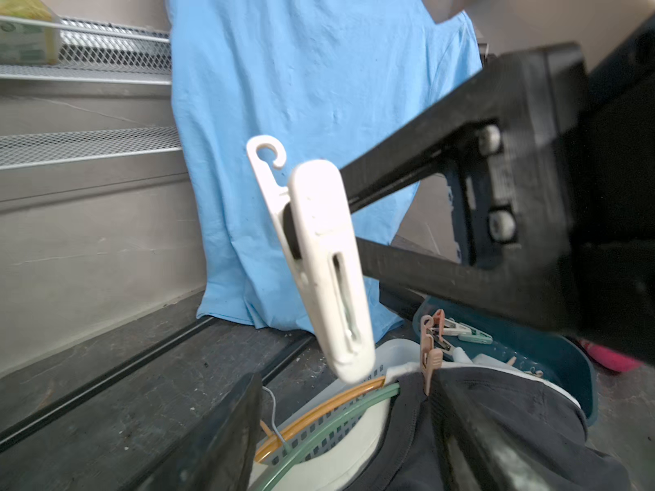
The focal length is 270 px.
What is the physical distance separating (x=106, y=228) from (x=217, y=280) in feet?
0.616

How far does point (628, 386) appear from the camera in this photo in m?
0.421

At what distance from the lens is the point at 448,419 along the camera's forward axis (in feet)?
0.220

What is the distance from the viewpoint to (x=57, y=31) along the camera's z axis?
0.974 ft

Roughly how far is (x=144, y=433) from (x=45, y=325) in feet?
0.854

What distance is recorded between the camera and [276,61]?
38.2 cm

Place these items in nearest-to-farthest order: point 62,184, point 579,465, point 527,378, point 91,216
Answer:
point 579,465, point 527,378, point 62,184, point 91,216

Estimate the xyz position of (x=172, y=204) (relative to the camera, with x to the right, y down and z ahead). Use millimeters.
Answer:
(-287, -73, 533)

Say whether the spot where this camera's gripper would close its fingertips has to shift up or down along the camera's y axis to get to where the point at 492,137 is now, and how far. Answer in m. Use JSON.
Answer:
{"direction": "up", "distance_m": 0.072}

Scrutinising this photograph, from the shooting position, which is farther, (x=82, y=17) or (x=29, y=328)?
(x=29, y=328)

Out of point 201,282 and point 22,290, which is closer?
point 22,290

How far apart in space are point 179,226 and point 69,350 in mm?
241

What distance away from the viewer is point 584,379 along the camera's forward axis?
374 millimetres

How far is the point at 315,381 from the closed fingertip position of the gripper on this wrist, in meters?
0.362

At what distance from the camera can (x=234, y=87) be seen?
0.386 metres

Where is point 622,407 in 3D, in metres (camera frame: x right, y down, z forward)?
(0.446, 0.229, 0.394)

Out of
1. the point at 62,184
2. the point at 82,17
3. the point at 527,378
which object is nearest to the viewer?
the point at 527,378

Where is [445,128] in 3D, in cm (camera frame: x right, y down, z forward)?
(3.2, -3.0, 7.1)

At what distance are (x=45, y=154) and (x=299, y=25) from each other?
1.113ft

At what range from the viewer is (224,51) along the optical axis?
1.202ft

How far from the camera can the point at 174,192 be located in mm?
525

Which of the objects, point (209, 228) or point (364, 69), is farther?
point (209, 228)

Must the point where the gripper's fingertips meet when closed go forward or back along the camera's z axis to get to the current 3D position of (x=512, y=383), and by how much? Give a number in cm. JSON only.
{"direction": "forward", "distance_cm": 16.2}

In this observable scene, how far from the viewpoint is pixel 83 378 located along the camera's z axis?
1.408 feet

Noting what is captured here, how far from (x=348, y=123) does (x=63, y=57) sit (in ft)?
1.195

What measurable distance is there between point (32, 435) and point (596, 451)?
1.924ft

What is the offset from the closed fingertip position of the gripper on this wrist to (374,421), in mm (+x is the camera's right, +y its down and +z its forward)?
(40, 114, 176)
